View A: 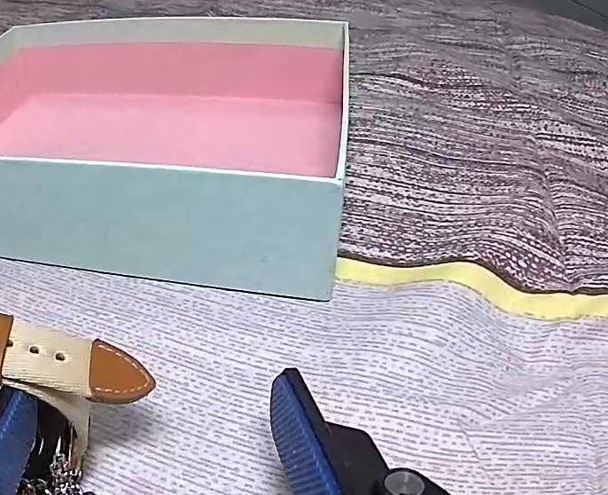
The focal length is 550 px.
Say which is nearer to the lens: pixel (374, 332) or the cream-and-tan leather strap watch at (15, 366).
the cream-and-tan leather strap watch at (15, 366)
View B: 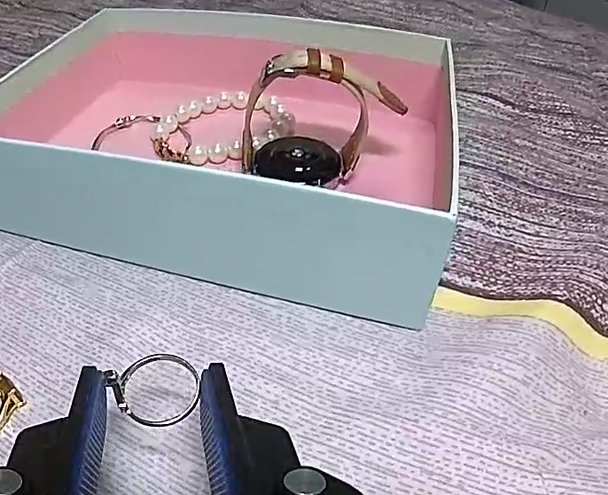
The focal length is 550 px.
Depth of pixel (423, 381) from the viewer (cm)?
16.5 centimetres
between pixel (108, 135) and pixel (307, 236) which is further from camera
pixel (108, 135)
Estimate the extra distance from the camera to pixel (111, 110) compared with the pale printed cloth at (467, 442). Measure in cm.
13.6 centimetres
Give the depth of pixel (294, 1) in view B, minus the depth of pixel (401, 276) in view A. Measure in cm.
23.4 centimetres
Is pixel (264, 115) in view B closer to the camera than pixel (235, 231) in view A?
nope
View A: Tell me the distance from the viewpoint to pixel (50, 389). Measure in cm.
10.4 centimetres
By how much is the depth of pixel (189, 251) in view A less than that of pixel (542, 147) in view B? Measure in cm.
10.1 centimetres
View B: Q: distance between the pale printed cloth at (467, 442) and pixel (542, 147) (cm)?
18.8 centimetres
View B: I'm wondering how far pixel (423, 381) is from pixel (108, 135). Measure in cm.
19.8 centimetres
